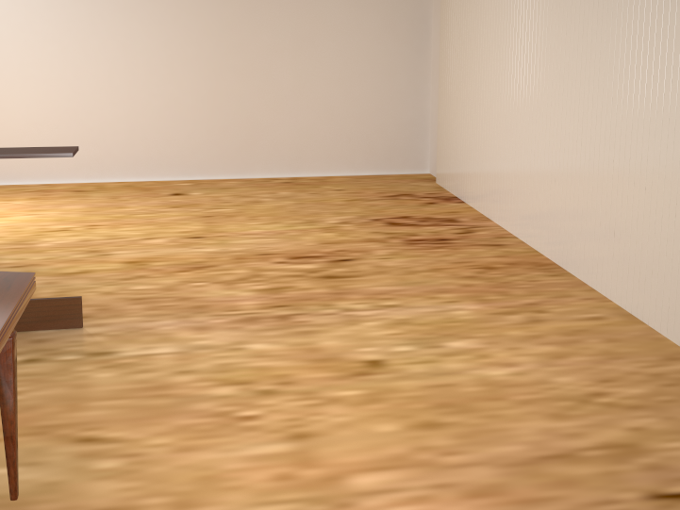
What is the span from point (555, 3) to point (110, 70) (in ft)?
12.6

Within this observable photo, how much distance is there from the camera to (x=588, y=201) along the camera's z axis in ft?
14.4

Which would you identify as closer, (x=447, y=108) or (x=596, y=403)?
(x=596, y=403)

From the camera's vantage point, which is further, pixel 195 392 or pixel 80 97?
pixel 80 97

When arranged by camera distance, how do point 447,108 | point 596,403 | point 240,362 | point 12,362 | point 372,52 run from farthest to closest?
point 372,52, point 447,108, point 240,362, point 596,403, point 12,362

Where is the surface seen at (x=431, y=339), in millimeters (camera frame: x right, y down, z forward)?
(401, 367, 3710)

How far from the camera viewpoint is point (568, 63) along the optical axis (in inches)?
176

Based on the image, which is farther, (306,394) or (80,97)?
(80,97)

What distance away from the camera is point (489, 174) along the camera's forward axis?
5825 mm

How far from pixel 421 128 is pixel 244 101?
160 centimetres

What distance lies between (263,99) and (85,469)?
486 centimetres

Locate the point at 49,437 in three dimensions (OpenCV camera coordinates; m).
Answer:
(-0.96, 0.60, 2.88)

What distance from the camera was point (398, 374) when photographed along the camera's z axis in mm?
3362

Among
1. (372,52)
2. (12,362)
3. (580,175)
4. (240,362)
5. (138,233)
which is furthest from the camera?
(372,52)

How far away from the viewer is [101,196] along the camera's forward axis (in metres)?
6.50

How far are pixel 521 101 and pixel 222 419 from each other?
307cm

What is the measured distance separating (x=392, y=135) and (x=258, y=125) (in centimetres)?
120

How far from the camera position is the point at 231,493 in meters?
2.56

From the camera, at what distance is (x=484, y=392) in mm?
3211

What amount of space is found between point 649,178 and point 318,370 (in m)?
1.74

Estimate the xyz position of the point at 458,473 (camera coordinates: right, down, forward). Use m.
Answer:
(0.37, 0.67, 2.67)

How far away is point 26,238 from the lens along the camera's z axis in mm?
5285

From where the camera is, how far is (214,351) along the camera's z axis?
3.58 m
